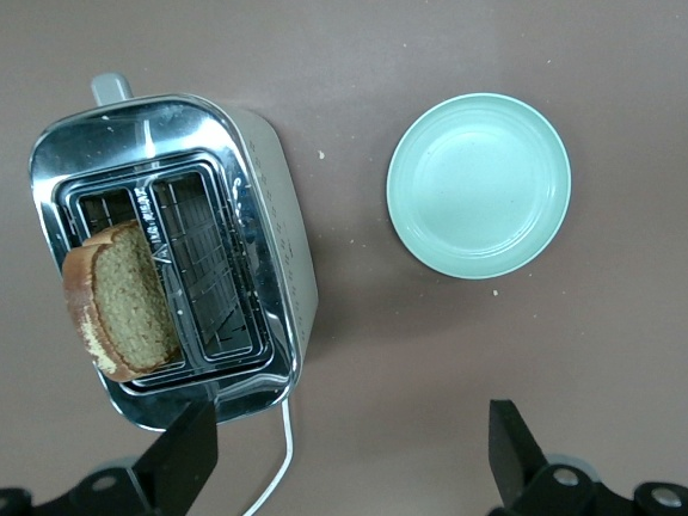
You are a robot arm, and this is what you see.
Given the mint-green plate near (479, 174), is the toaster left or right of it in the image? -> left
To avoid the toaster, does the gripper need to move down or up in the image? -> down
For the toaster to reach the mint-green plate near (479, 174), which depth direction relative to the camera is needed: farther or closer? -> farther
